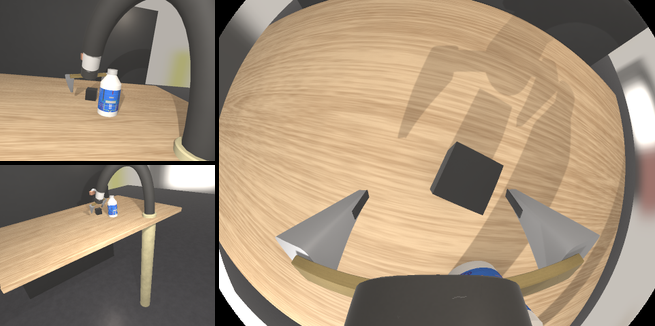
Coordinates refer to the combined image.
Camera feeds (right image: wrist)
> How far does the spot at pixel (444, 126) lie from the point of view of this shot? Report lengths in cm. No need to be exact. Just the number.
15
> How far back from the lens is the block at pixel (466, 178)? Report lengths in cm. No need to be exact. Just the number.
11
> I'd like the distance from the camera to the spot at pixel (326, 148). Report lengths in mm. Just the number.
138
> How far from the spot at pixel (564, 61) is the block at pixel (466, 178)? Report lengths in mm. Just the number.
318
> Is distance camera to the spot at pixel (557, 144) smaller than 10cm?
No
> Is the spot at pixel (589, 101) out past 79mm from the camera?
Yes
